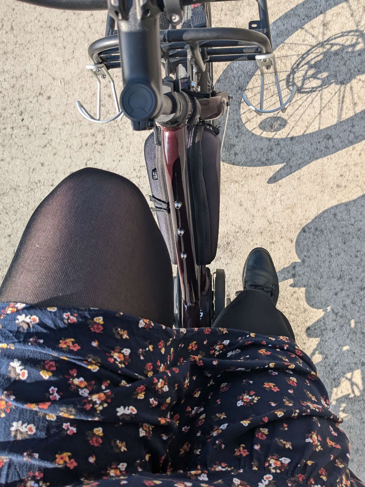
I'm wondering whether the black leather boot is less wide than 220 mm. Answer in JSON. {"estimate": true}
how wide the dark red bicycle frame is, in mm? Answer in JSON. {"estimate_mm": 38}
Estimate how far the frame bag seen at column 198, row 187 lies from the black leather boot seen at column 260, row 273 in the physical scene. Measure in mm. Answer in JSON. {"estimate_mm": 391}
